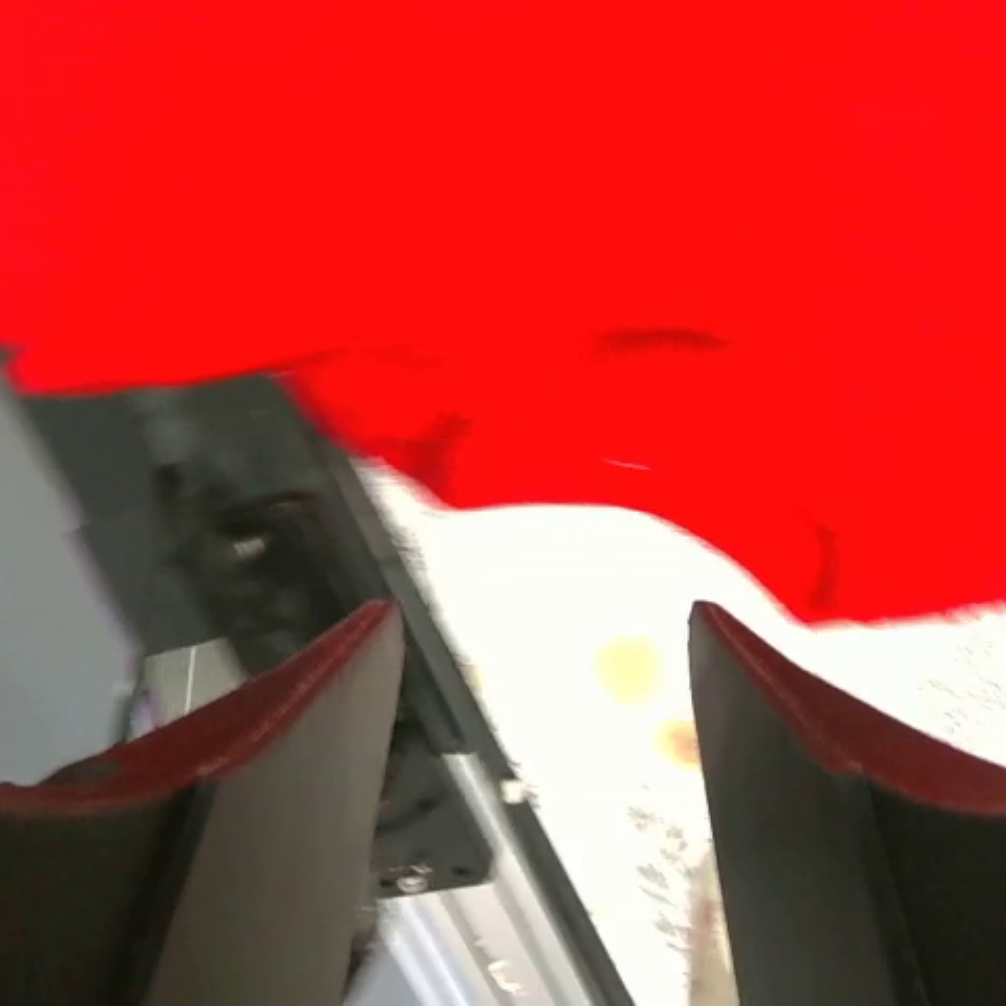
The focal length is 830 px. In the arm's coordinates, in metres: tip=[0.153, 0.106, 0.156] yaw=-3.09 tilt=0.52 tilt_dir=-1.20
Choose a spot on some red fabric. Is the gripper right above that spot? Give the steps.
Red fabric: pixel (797, 281)
Spot straight below the gripper: (620, 415)
Error right in the image ≈ 0.053 m
Error up in the image ≈ 0.046 m
Image right, in the arm's axes = (cos(yaw), sin(yaw)) = (cos(-3.09), sin(-3.09)) = (-0.999, -0.052)
Image up, in the arm's axes = (-sin(yaw), cos(yaw)) = (0.052, -0.999)
Move = error right * image right + error up * image up = 0.053 * (-0.999, -0.052) + 0.046 * (0.052, -0.999) = (-0.051, -0.049) m
Goal = tip + move = (0.153, 0.106) + (-0.051, -0.049) = (0.102, 0.057) m
Length of the move = sqrt((-0.051)^2 + (-0.049)^2) = 0.071 m
Lined up (within 0.02 m)? 0.071 >= 0.02, so no
